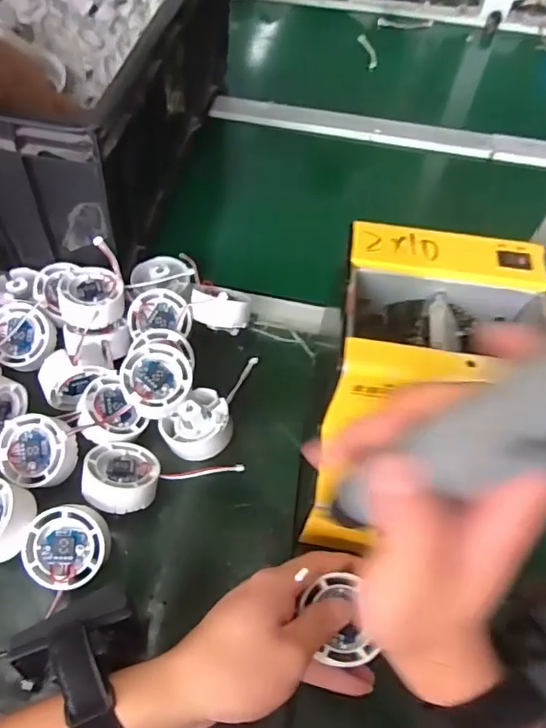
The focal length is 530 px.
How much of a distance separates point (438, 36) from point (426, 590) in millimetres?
1054

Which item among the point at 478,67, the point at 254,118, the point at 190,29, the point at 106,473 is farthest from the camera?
the point at 478,67

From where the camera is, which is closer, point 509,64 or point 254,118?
point 254,118

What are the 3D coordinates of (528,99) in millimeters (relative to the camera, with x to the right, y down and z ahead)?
(434, -450, 1040)

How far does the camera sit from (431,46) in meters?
1.026

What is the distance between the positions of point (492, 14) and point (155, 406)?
0.869 m

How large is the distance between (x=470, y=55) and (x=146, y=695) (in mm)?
1062

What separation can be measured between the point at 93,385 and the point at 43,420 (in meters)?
0.047

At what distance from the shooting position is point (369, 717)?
0.307m

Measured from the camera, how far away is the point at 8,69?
0.411 metres

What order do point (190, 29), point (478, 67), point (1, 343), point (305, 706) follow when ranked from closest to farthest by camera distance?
1. point (305, 706)
2. point (1, 343)
3. point (190, 29)
4. point (478, 67)

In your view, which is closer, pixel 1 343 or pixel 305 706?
pixel 305 706

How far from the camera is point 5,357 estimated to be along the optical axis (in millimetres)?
434

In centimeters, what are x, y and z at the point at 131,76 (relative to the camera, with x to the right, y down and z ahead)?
(-11.5, -22.2, 43.4)

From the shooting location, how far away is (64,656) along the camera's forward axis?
25.1cm

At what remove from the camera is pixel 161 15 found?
1.583 ft

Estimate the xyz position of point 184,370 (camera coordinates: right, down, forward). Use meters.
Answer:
(-0.071, 0.008, 0.411)

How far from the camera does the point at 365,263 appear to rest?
13.94 inches

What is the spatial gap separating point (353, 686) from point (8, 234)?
0.461 metres

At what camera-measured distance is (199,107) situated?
0.684 m

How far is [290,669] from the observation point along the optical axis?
0.268m

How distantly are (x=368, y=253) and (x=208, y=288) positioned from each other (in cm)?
18.0

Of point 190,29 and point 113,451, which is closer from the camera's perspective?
point 113,451
